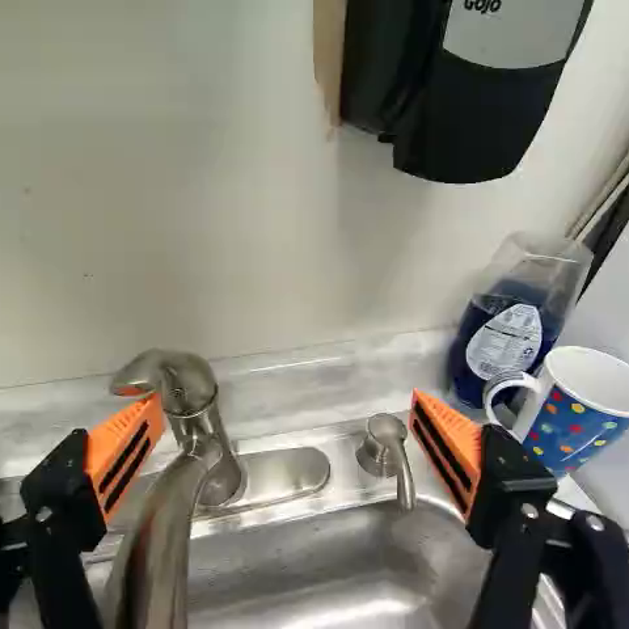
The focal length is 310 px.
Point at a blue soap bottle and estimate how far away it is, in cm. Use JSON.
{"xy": [528, 288], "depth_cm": 30.3}
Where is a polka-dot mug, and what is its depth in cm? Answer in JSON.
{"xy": [587, 396], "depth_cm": 28.8}
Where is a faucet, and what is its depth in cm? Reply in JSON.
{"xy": [147, 582], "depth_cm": 12.7}
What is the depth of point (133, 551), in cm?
13.8
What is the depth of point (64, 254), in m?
0.27
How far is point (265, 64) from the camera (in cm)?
21.9
